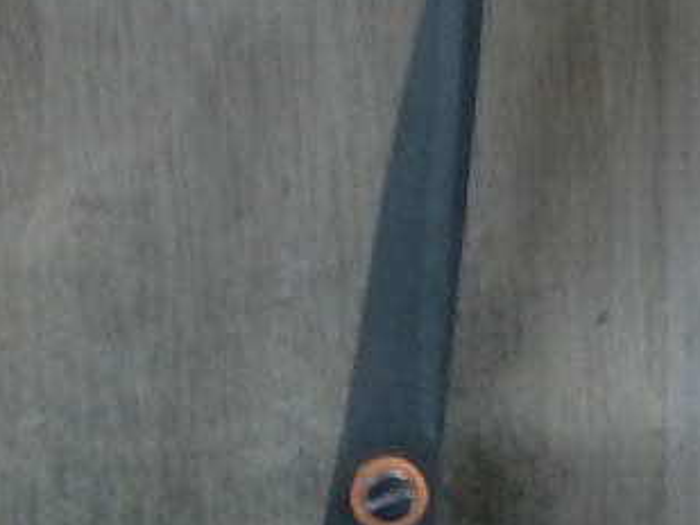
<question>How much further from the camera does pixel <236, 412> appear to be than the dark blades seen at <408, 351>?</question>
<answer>38 millimetres</answer>
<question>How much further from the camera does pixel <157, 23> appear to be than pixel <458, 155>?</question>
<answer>30 millimetres</answer>
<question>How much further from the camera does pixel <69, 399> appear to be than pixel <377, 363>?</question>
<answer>33 millimetres</answer>
